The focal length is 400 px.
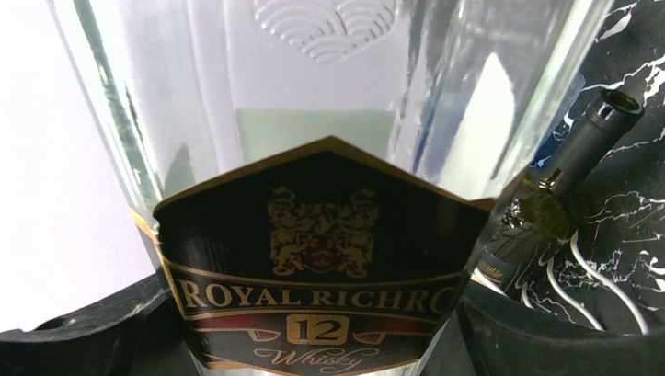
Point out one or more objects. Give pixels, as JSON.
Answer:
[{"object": "black-and-gold shield label", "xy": [318, 279]}, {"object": "clear glass bottle", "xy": [323, 142]}]

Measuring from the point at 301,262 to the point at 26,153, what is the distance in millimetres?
451

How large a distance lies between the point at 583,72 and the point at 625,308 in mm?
194

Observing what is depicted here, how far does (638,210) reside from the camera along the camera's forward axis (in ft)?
0.971

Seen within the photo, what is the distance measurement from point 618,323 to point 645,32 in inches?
8.55

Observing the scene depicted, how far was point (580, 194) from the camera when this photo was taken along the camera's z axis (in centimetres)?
34.6

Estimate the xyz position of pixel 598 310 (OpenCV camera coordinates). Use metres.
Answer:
(0.218, 0.101, 0.327)

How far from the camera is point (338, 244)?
6.6 centimetres

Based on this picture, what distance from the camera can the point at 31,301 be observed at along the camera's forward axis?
41.5cm

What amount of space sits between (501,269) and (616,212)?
0.096 metres

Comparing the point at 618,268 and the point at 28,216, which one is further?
the point at 28,216

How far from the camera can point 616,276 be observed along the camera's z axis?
12.29 inches

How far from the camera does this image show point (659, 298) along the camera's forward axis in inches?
11.03

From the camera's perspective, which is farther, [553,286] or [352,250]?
[553,286]

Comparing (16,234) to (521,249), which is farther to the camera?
(16,234)

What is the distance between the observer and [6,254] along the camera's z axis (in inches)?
15.70

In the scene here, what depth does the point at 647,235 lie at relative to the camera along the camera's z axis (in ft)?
0.950

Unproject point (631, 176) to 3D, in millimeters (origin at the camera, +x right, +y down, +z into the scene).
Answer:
(223, -8, 302)
